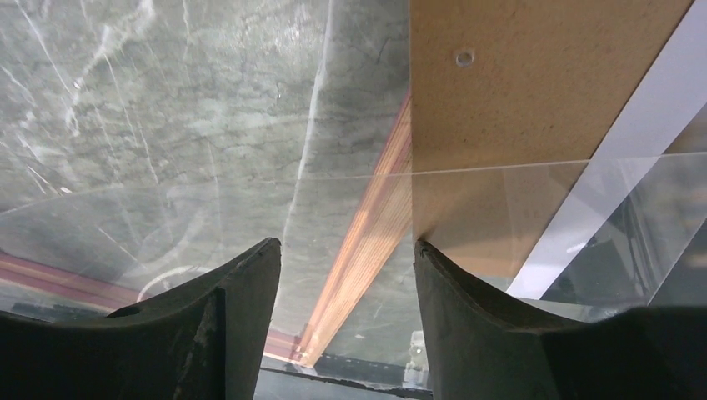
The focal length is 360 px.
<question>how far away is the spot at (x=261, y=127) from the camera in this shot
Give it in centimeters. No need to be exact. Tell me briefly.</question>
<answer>15 centimetres.</answer>
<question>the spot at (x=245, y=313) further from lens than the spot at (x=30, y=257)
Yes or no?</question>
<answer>no</answer>
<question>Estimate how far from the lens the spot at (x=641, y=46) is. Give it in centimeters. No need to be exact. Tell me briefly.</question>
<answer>It's roughly 8 centimetres from the lens.</answer>
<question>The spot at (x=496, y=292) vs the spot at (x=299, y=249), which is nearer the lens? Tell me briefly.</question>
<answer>The closer one is the spot at (x=496, y=292).</answer>
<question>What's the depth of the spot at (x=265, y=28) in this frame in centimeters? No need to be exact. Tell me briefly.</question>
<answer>Approximately 11 centimetres.</answer>
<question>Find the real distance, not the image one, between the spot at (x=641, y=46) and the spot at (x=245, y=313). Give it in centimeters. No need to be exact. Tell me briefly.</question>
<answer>Roughly 12 centimetres in a straight line.</answer>
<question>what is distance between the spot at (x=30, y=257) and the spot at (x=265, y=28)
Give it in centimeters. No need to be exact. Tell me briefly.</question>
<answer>My estimate is 38 centimetres.</answer>
